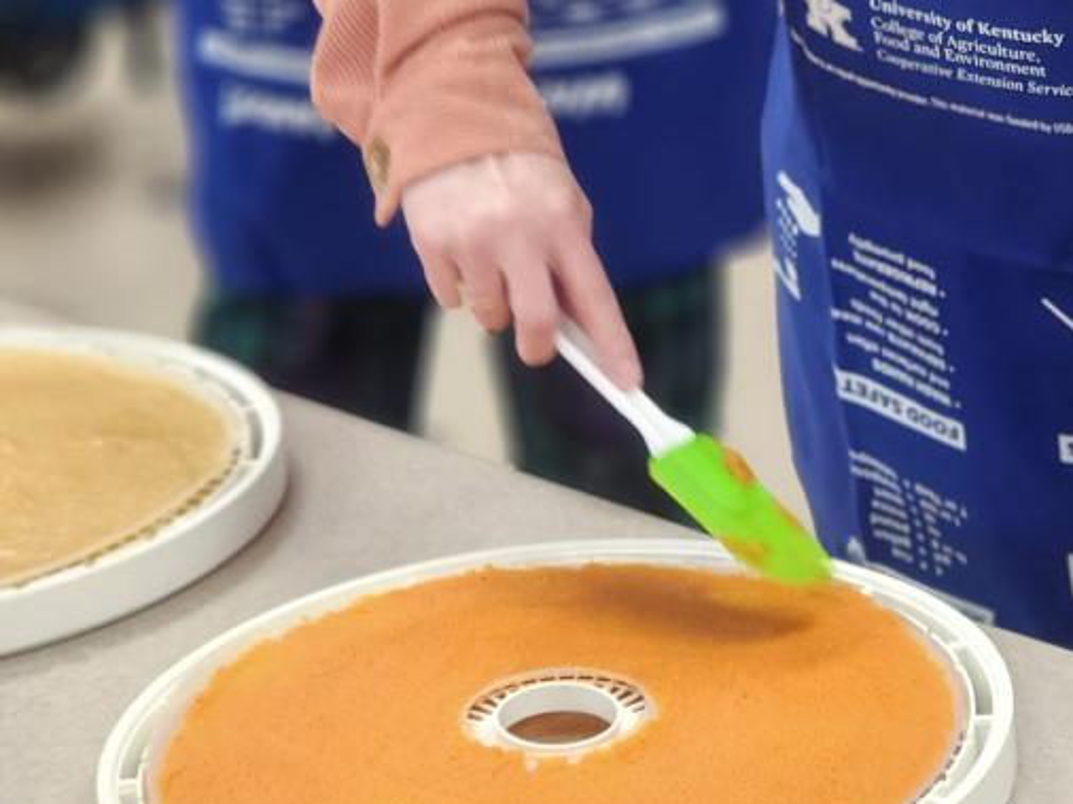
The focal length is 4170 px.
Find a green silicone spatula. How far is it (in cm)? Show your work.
Pixel: (709, 480)
Endpoints: (558, 336), (823, 582)
Size in the image = sqrt((823 - 558)**2 + (582 - 336)**2) = 362 px
Real size ~ 14.9 cm
Depth = focal length * real size / size in the image = 4170 * 14.9 / 362 = 171.6 cm
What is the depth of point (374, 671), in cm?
169.5
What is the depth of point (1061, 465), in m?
1.901
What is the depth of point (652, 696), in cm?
166.1
